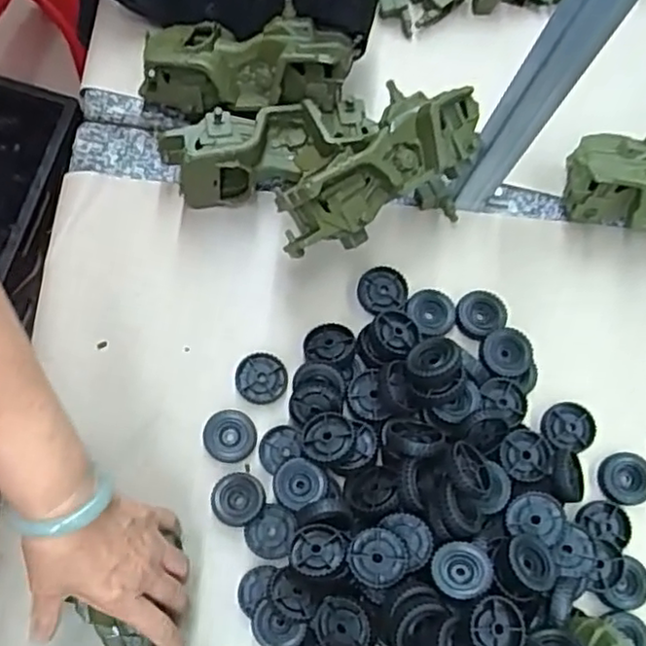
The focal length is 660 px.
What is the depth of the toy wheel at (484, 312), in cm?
57.6
